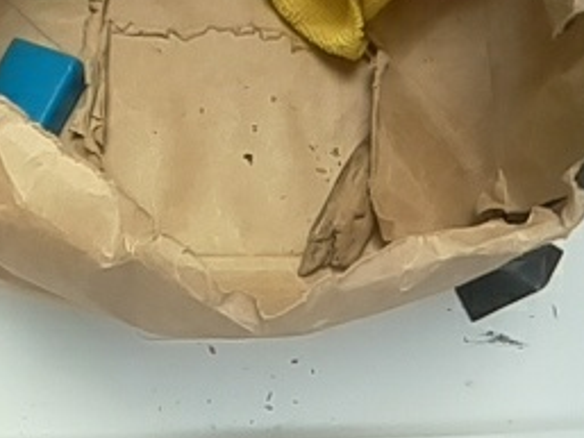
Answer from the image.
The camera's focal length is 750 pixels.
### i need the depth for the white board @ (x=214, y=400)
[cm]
Roughly 28.5cm.

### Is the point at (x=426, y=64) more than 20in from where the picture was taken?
no

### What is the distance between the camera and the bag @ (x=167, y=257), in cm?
Somewhere near 16.6cm.

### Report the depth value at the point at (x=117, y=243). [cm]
Approximately 17.0cm.

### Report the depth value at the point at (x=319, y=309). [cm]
Looks like 17.4cm.

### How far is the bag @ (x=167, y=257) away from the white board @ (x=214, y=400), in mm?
Somewhere around 133mm.

